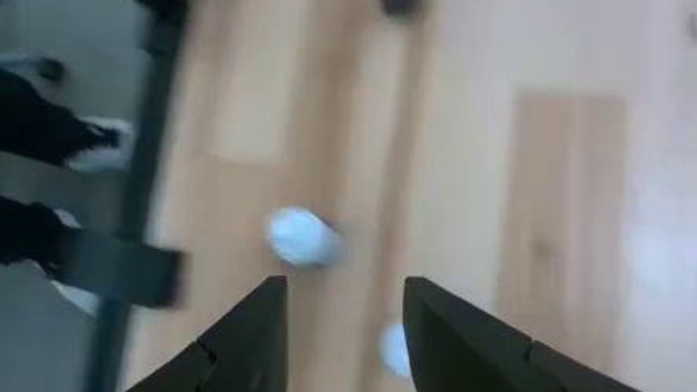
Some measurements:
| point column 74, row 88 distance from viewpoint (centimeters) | 128 |
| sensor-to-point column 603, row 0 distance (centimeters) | 20 |
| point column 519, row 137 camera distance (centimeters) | 20 |
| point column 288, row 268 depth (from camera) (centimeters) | 20 |
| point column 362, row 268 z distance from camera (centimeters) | 20 |
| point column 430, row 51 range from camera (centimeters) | 21 |
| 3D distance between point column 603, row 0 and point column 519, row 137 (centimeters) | 6 |
